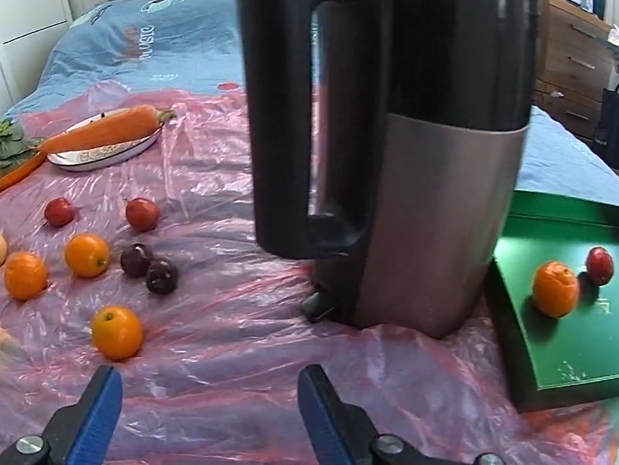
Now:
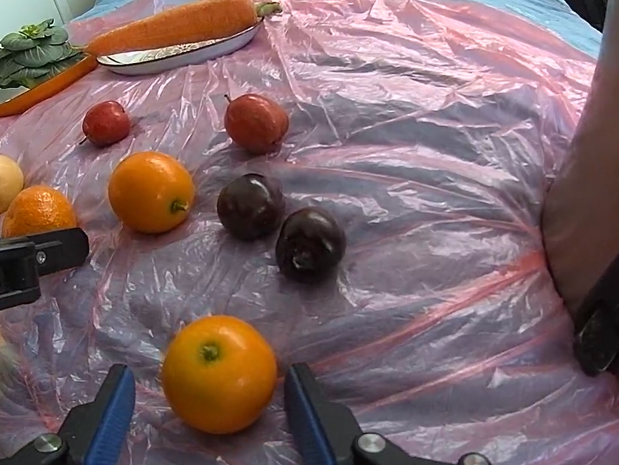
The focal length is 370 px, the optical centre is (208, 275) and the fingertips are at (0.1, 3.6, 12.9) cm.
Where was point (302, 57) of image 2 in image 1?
[179, 161]
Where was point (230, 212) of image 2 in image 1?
[125, 264]
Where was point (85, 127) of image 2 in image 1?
[45, 214]
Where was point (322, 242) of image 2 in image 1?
[165, 273]
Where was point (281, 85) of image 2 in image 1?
[161, 185]
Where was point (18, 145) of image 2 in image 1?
out of view
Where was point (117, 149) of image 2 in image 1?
[66, 229]
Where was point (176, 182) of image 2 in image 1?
[99, 249]
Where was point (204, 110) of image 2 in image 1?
[116, 204]
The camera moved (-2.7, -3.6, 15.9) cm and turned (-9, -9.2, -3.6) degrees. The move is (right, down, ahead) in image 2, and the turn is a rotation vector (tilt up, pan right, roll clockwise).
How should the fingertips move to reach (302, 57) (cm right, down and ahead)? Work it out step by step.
In image 1: (179, 161)
Lens distortion: too large to triangulate
Estimated depth ~ 23.5 cm
Right of the camera ~ 7.0 cm
Down from the camera ~ -16.3 cm
Offset = (right, down, depth) - fingertips = (7.0, -16.3, 23.5) - (0.1, 3.6, 12.9) = (6.9, -19.9, 10.6) cm
Between the fingers? no
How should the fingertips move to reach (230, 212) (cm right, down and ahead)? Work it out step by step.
In image 1: (125, 264)
Lens distortion: small
Without the rotation = (125, 264) rotated by (9, 9.2, 3.6) degrees = (188, 203)
Disparity in x = 188 - 230 = -42 px
Pixels from centre = 188 - 208 = -20 px
Depth = (focal length * move right - pixels from centre * move ahead) / disparity = (370 * (-2.7) - (-20) * 15.9) / (-42) = (-999 - (-318)) / (-42) = -681 / (-42) = 16.2 cm
Right of the camera = (x - centre x) * depth / focal length = (230 - 208) * 16.2 / 370 = 1.0 cm
Down from the camera = (y - centre y) * depth / focal length = (212 - 275) * 16.2 / 370 = -2.8 cm
Offset = (right, down, depth) - fingertips = (1.0, -2.8, 16.2) - (0.1, 3.6, 12.9) = (0.9, -6.4, 3.3) cm
Between the fingers? no
